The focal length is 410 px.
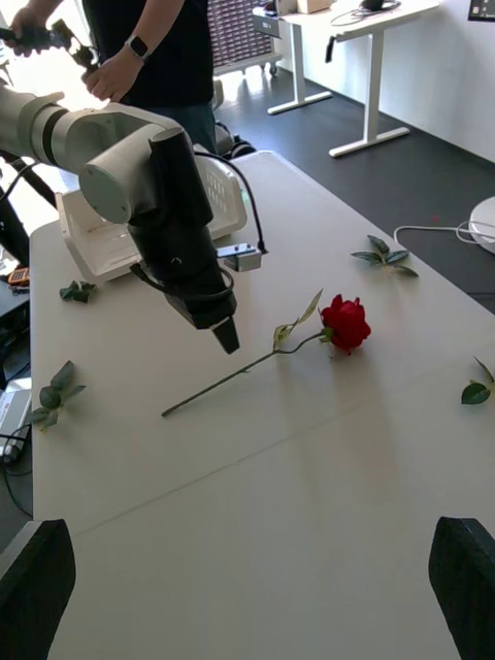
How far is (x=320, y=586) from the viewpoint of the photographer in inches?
16.55

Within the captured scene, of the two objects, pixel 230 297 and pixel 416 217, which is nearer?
pixel 230 297

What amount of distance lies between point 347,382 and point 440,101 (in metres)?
2.673

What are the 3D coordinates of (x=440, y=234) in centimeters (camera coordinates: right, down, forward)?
(98.5, -48.1, 200.0)

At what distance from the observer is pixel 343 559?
434mm

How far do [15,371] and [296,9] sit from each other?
2.920 metres

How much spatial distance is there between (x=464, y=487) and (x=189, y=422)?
0.359 meters

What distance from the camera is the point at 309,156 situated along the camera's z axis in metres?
2.845

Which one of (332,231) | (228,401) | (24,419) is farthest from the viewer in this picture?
(24,419)

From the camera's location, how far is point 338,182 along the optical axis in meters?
2.527

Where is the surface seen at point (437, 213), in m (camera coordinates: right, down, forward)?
(1.027, -0.618, 2.117)

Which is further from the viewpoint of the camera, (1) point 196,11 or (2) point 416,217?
(2) point 416,217

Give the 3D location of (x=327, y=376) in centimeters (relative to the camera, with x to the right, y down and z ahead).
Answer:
(12.6, 6.8, 60.4)

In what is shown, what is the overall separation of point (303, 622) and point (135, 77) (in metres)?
1.261

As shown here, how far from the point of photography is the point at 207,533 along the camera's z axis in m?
0.475

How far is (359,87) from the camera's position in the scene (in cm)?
324.4

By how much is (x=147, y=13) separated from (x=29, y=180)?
23.43 inches

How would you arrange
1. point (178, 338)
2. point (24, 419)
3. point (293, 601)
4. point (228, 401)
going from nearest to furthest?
point (293, 601) → point (228, 401) → point (178, 338) → point (24, 419)

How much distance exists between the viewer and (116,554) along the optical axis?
474mm

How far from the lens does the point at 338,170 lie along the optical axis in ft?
8.634

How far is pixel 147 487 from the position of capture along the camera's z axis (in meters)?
0.528

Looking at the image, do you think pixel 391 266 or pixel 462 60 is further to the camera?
pixel 462 60

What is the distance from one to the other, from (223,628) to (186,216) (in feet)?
1.406
